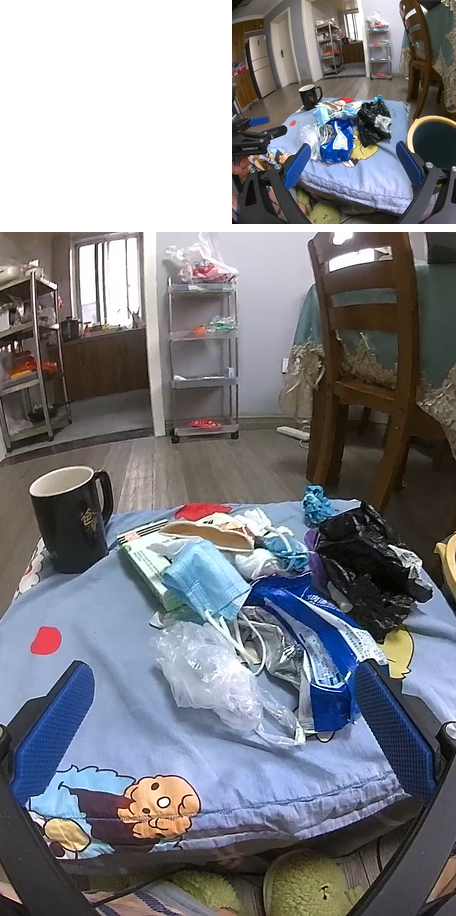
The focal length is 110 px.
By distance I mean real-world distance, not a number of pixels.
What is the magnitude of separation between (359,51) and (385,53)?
2015 millimetres

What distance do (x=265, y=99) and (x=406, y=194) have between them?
9.298 ft

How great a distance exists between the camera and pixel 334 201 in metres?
0.226

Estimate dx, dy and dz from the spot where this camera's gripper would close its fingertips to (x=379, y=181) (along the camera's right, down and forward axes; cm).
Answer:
(6.0, 11.2, 5.8)

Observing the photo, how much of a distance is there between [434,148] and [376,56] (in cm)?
161.3

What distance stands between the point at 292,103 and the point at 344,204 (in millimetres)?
1394

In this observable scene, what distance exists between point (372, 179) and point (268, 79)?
3.145m

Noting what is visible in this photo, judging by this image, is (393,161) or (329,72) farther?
(329,72)

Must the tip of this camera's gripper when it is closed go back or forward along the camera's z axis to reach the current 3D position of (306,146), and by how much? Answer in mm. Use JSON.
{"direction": "back", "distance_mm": 23}

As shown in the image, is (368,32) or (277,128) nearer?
(277,128)

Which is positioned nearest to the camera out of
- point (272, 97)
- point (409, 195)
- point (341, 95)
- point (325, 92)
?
point (409, 195)

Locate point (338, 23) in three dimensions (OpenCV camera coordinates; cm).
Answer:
(-31.2, -328.9, 291.0)

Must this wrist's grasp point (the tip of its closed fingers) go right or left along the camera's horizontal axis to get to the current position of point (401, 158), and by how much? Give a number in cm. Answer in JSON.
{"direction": "right", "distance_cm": 4.5}

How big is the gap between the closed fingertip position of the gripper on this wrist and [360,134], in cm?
17.7

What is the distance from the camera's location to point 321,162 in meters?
0.255

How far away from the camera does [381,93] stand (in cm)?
111.4

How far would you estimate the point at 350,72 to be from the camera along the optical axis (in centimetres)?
227.3

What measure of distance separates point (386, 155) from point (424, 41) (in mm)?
610

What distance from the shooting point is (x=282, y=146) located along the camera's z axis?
0.325 meters

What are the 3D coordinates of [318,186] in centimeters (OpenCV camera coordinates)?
(-6.8, 18.1, 20.9)

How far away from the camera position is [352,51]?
3.189 m

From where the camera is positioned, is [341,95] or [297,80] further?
[297,80]

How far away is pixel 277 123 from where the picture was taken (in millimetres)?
978

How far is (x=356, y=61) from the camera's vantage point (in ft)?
10.938

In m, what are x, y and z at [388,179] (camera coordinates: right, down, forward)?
(0.093, 0.149, 0.183)

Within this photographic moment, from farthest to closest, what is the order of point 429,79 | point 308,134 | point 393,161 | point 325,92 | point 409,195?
point 325,92 → point 429,79 → point 308,134 → point 393,161 → point 409,195
